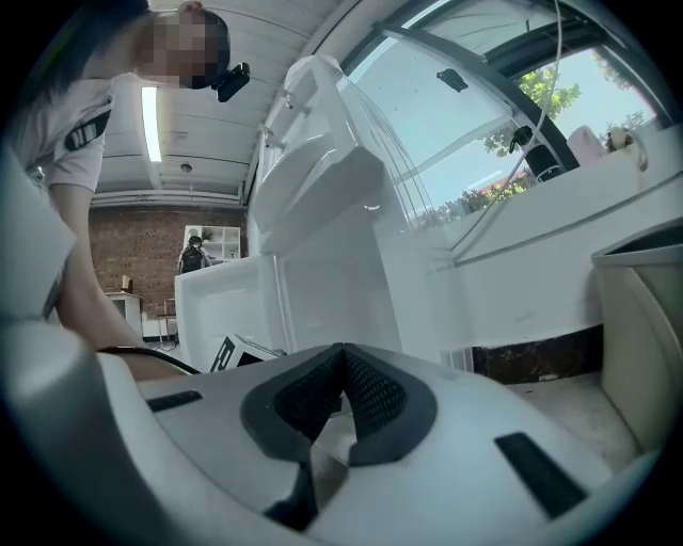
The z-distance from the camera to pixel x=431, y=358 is 12.3 cm.
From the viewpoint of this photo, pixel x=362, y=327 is 39.1 cm away.
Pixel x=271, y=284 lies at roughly 32.6 cm from the camera.
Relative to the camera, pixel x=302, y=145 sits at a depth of 15.9 cm.
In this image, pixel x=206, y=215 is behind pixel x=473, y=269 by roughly 239.8 cm.
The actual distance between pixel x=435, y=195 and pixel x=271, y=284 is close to 76.7 cm.
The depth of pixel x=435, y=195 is 65.2 cm.
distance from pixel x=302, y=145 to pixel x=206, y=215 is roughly 389.6 cm
